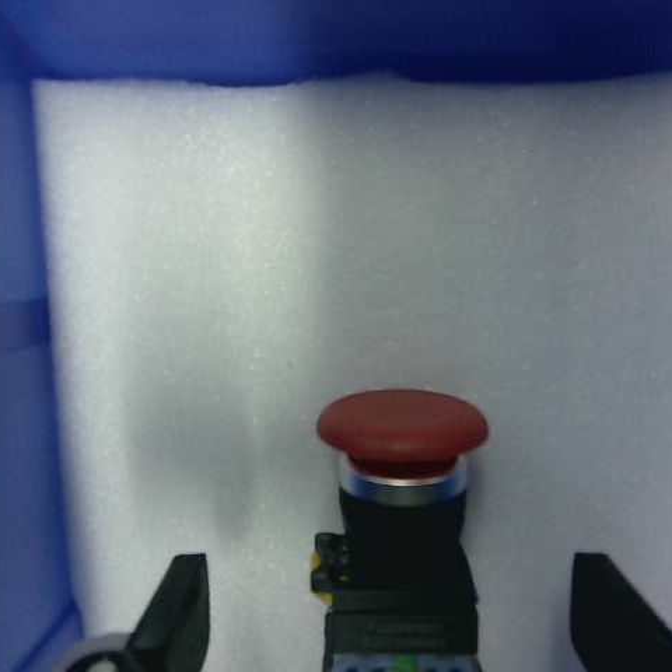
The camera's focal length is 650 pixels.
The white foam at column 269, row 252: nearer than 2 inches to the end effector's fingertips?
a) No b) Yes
a
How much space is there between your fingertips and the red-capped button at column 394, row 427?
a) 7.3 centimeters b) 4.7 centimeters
b
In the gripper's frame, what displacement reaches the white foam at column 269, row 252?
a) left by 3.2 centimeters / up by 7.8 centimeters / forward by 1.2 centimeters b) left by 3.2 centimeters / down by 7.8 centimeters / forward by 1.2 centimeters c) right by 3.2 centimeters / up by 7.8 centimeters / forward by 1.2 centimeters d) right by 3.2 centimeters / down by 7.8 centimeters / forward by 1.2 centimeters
a
